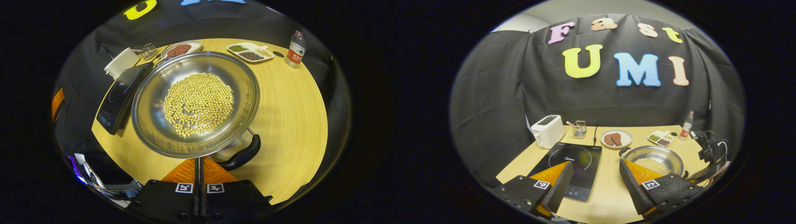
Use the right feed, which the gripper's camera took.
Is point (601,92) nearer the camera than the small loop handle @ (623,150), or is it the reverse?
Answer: the small loop handle @ (623,150)
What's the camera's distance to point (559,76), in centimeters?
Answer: about 77 centimeters
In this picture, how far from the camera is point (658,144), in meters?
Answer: about 0.52 meters
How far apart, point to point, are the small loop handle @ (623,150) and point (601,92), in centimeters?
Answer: about 53 centimeters
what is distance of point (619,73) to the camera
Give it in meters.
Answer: about 0.70 meters
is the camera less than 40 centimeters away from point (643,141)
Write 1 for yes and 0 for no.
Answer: 0
